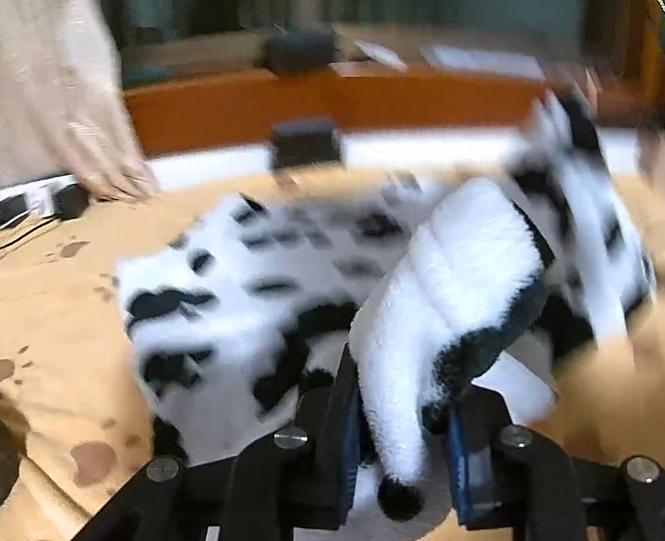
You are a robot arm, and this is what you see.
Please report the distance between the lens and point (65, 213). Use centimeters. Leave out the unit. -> 54.9
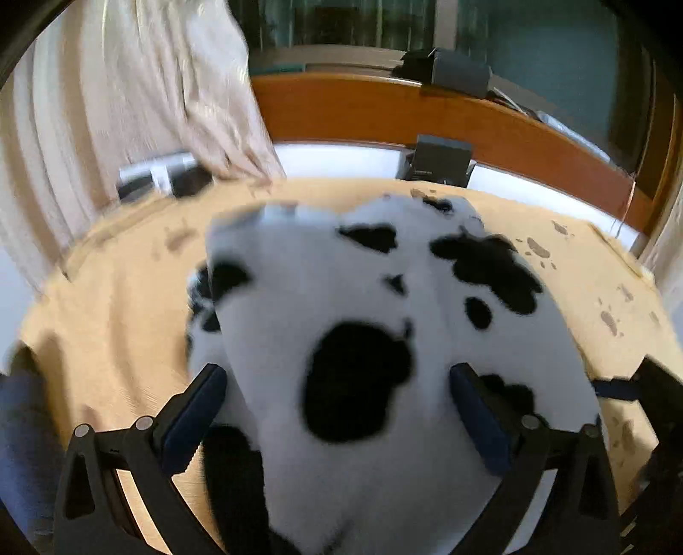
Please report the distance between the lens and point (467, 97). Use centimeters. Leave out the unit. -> 26.8
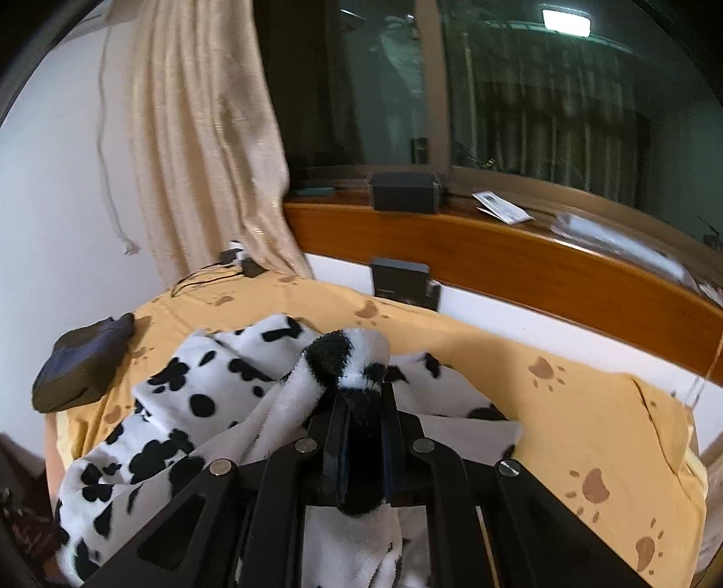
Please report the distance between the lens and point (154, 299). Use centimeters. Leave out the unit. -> 59.7
